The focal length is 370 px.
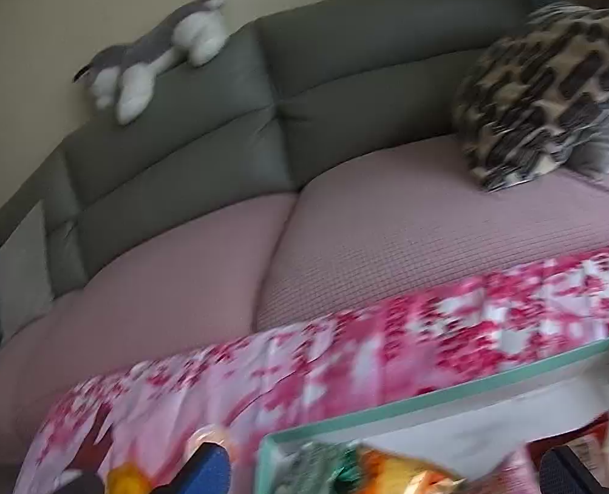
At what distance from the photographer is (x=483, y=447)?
20.3 centimetres

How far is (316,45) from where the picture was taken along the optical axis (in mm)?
910

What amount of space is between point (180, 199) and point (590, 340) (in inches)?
38.64

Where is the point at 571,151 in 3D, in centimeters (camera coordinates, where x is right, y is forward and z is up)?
(37.2, 43.6, 16.6)

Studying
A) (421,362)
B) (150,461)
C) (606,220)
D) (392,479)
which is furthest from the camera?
(606,220)

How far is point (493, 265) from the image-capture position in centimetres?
36.8

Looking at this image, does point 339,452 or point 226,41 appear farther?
point 226,41

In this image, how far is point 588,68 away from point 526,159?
170 millimetres

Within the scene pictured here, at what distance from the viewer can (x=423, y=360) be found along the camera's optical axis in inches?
11.35

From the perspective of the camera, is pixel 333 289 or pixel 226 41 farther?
pixel 226 41

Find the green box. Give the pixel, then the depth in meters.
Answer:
[436,394], 0.232 meters

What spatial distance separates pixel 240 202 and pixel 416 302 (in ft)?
2.311

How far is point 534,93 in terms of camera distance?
427 mm

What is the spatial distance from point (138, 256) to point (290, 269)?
595mm

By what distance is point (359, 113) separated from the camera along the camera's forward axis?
86.7 cm

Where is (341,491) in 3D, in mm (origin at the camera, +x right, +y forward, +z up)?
(17, 185, -142)

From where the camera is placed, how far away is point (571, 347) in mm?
239

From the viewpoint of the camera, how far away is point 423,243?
44.3 centimetres
